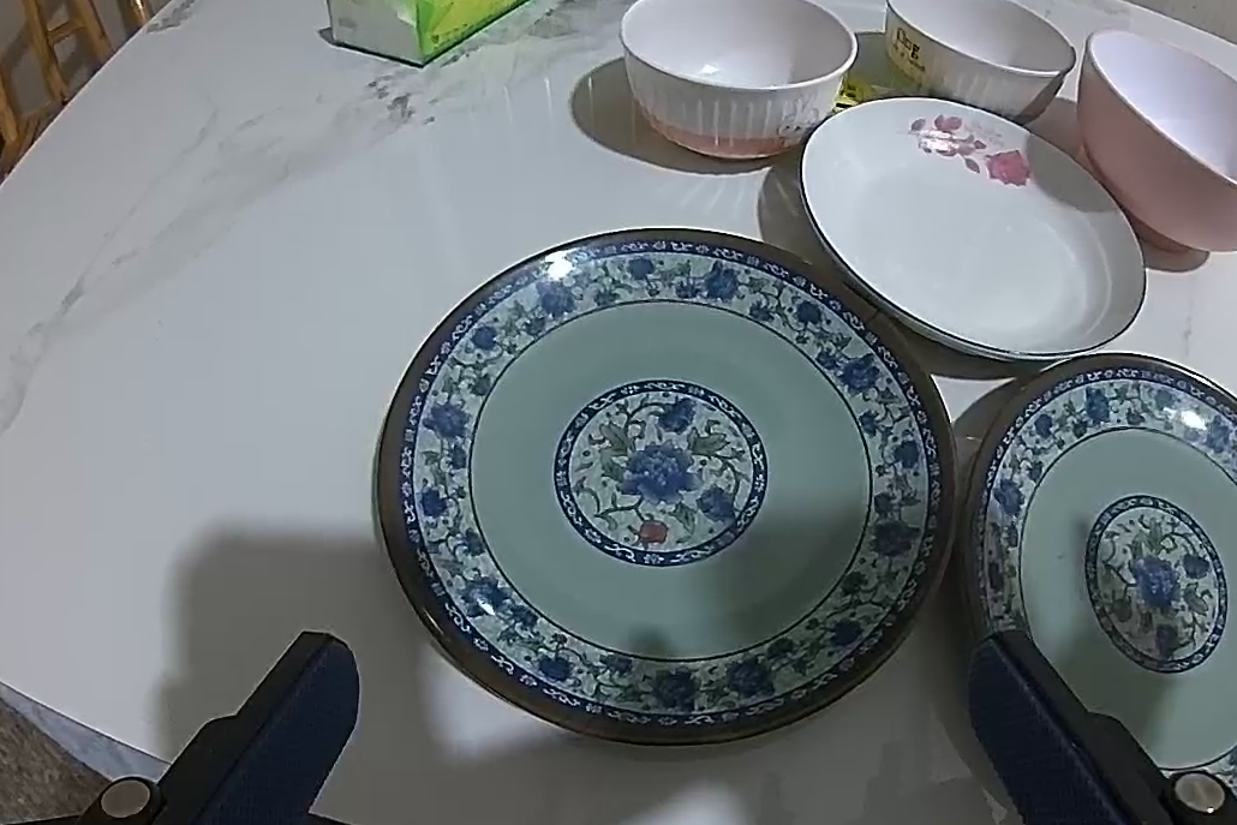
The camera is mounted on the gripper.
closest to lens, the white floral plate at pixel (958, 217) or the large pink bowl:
the large pink bowl
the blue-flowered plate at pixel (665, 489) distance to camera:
0.255 metres
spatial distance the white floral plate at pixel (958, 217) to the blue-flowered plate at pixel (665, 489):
0.212 metres
